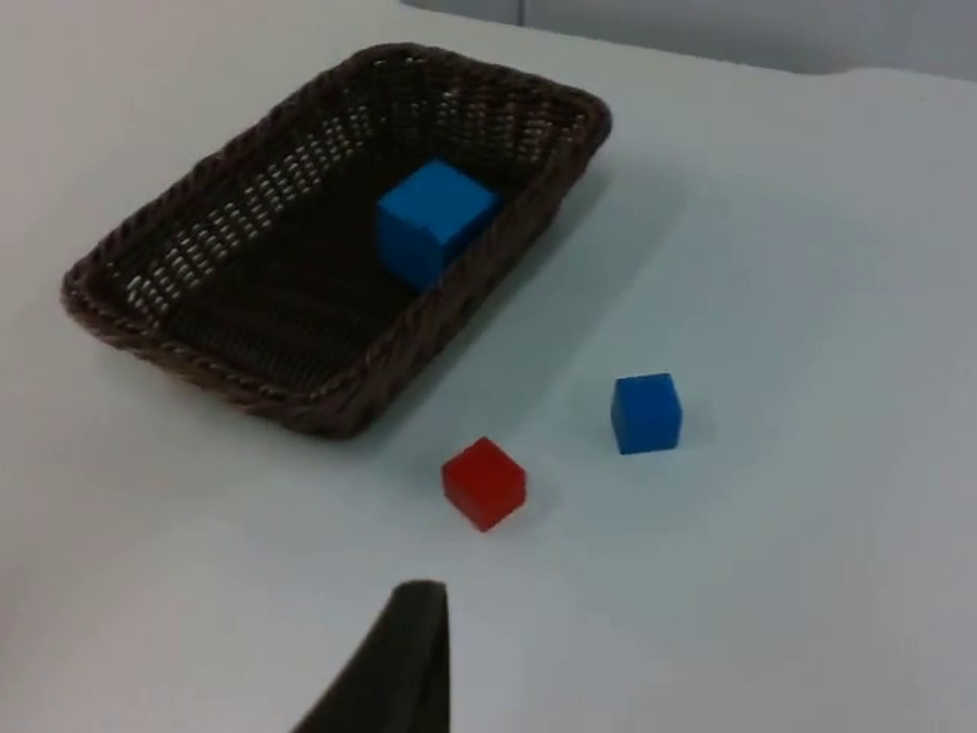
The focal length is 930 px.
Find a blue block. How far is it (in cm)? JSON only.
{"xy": [438, 209], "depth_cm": 51.3}
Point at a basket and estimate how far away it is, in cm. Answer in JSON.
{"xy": [246, 281], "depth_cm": 56.1}
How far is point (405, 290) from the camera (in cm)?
55.2
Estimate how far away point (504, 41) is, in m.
0.753
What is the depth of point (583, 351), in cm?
53.0
